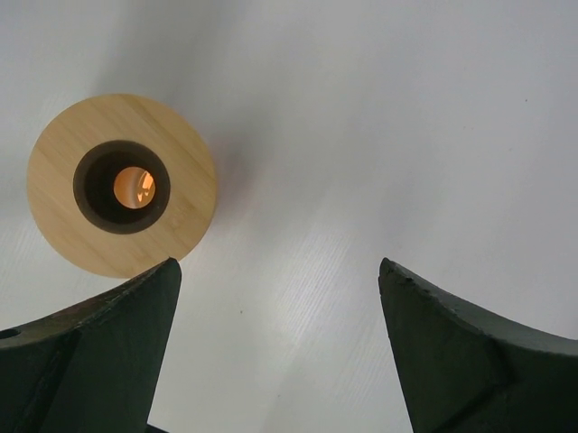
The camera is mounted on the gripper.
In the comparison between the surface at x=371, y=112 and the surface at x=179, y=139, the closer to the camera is the surface at x=179, y=139.
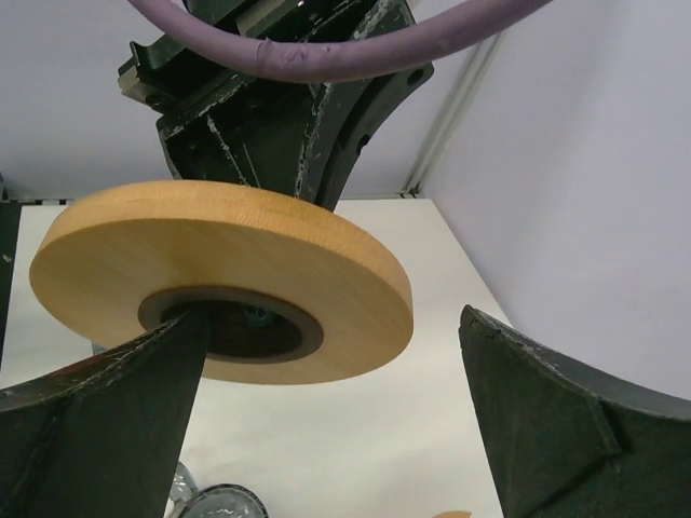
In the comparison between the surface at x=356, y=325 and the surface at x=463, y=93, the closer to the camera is the surface at x=356, y=325.
